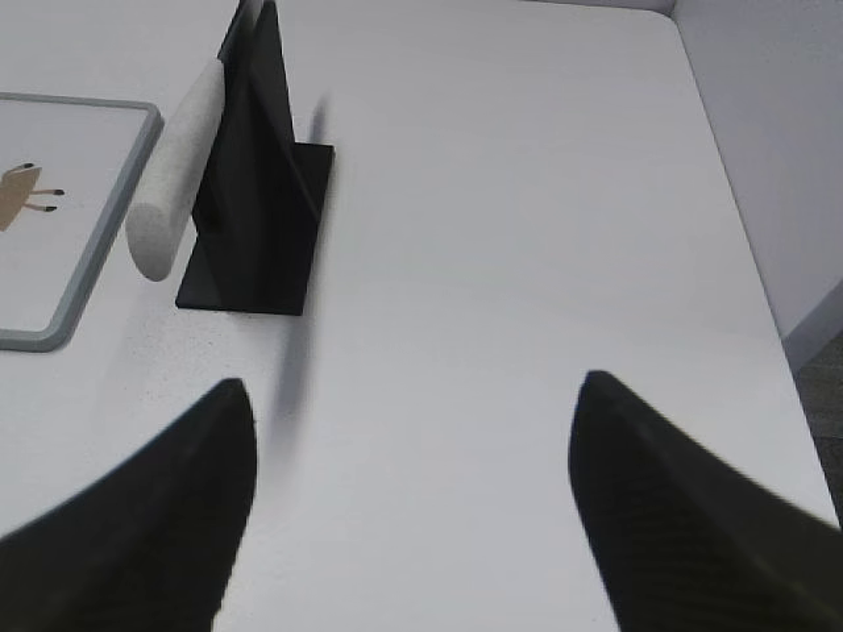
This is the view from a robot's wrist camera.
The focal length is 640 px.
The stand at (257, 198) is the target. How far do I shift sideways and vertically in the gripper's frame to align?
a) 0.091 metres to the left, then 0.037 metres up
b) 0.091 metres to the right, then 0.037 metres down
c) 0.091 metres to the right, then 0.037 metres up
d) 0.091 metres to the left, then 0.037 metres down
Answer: d
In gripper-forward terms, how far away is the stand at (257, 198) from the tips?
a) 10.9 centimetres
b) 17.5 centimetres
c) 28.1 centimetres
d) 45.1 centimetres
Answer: c
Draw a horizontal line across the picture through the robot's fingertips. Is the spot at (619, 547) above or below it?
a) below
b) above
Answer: a
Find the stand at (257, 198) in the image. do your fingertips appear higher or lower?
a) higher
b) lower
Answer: b
